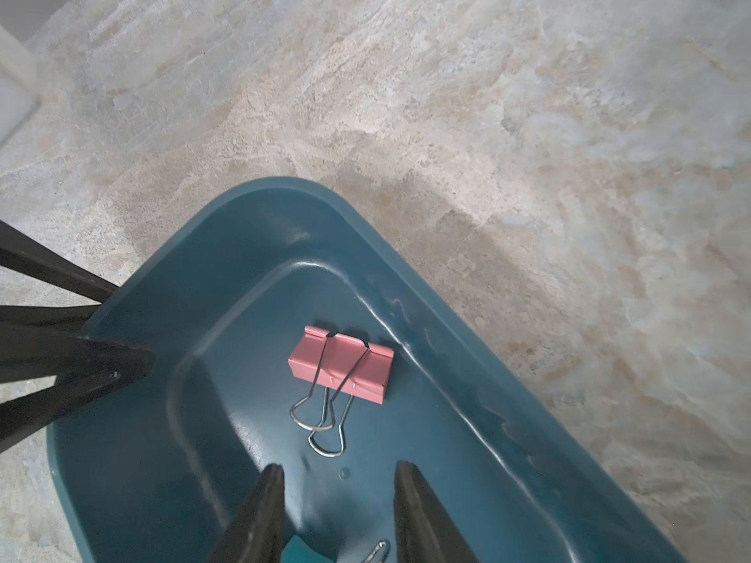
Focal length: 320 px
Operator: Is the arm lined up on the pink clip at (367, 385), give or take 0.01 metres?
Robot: nope
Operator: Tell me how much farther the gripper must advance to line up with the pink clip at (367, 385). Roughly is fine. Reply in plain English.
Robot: The fingertips would come level with the pink clip at (367, 385) after a forward move of 6 centimetres.
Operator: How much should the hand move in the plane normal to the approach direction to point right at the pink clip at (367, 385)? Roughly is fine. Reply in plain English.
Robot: The in-plane displacement from the gripper axis to the pink clip at (367, 385) amounts to 1 centimetre to the right and 2 centimetres down.
